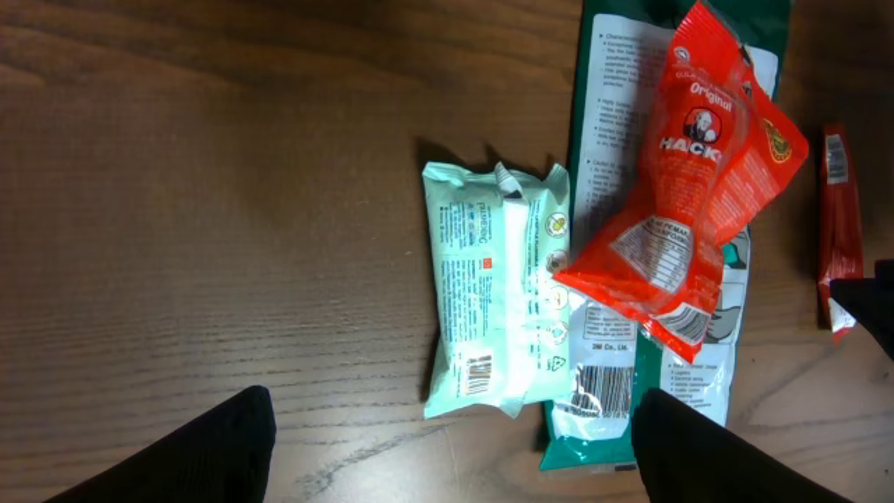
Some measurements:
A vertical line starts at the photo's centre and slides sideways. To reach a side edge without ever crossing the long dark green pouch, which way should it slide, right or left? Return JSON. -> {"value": "left"}
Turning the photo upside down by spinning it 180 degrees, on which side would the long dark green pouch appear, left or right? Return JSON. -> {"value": "left"}
